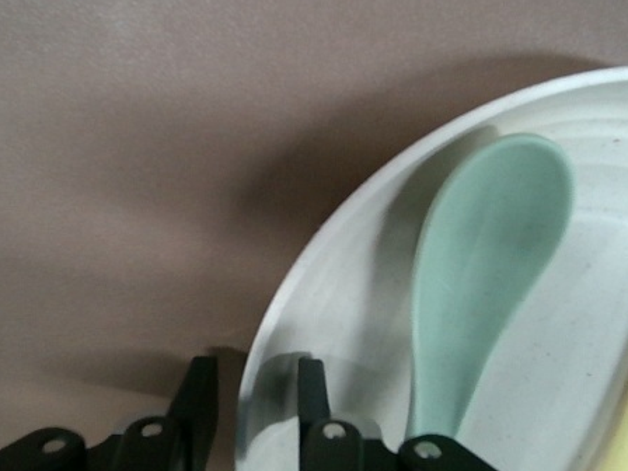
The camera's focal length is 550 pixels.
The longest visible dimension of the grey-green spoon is 7 centimetres.
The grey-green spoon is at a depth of 14 centimetres.
